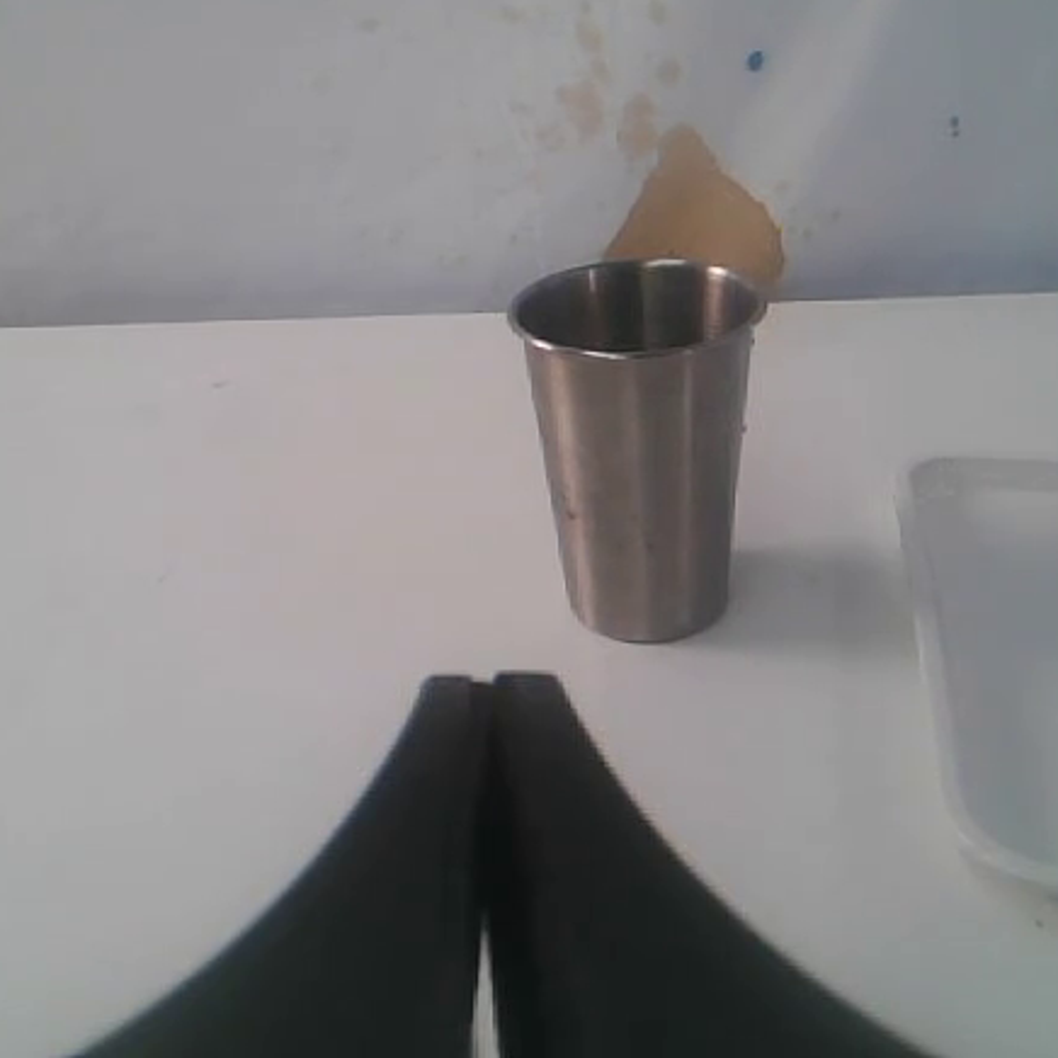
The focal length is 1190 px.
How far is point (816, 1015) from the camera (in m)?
0.06
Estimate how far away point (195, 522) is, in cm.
55.1
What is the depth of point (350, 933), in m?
0.07
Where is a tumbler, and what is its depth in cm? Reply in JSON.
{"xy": [639, 452], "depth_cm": 39.3}
